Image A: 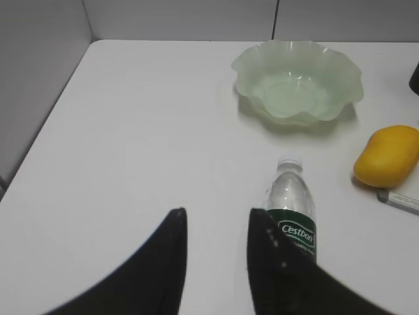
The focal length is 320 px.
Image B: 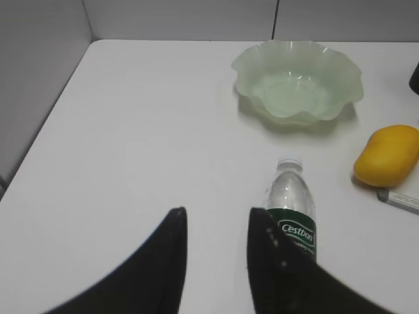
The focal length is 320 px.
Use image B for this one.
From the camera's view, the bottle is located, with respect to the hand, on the right.
